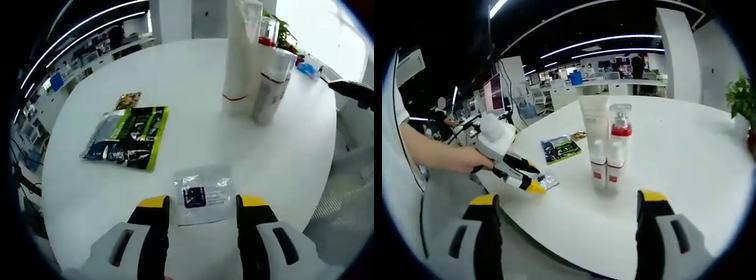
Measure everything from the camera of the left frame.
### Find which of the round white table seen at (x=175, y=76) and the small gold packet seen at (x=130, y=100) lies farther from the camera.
The round white table is the more distant one.

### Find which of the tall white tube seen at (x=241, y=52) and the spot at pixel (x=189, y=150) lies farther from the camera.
The spot at pixel (x=189, y=150) is the more distant one.

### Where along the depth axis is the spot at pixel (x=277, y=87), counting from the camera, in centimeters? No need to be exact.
Close to 12 centimeters.

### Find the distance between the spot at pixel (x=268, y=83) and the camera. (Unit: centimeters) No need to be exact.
I'd say 12 centimeters.

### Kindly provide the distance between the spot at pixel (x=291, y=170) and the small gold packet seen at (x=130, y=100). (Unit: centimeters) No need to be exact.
About 32 centimeters, straight-line.

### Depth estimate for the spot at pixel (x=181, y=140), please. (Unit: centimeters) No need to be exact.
That's 17 centimeters.

